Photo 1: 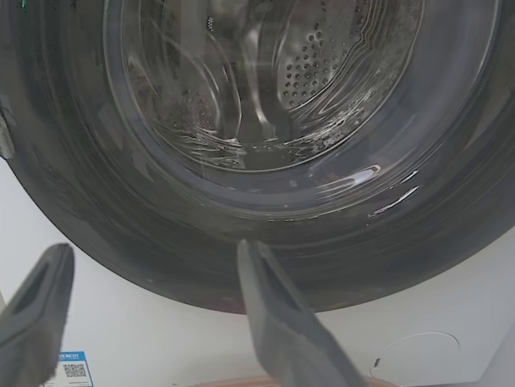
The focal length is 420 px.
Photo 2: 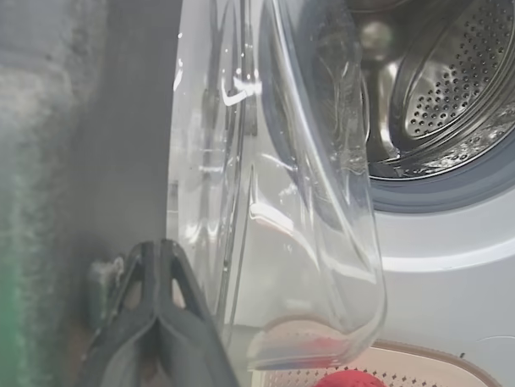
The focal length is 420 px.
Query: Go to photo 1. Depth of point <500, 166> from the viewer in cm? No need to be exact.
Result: 39
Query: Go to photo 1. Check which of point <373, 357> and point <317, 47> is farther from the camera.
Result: point <373, 357>
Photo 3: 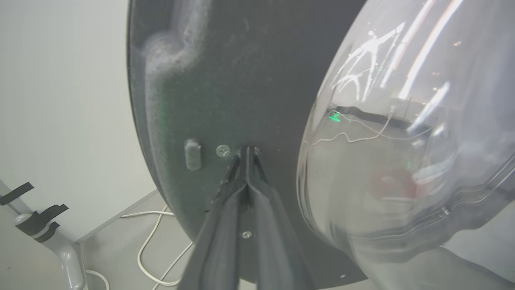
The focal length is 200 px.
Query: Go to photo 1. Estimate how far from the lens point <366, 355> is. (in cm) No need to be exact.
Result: 55
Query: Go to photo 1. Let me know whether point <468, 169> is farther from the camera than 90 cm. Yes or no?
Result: no
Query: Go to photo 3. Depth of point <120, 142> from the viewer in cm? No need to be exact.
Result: 68
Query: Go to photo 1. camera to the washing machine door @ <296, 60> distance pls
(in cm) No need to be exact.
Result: 40
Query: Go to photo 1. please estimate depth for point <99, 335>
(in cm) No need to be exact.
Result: 46
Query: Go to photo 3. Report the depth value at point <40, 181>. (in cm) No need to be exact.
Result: 54
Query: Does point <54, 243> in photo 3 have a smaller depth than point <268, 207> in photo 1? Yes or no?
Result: no
